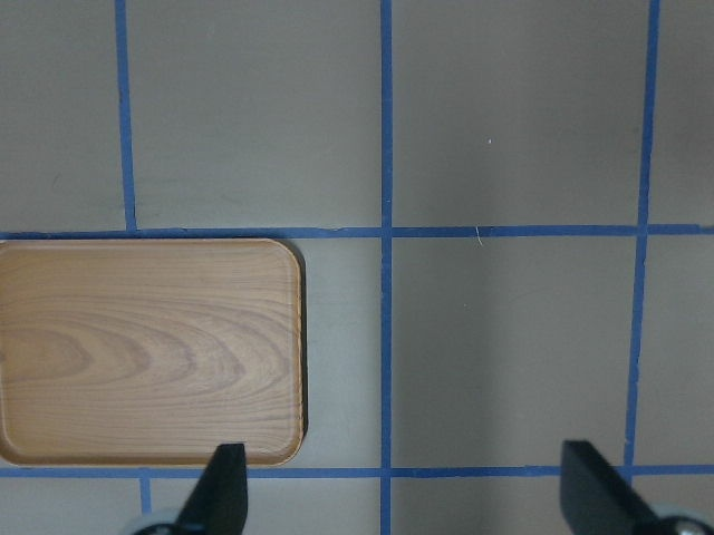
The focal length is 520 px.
What's the z-distance of the brown wooden tray at (145, 347) from the camera? Round it. 0.50 meters
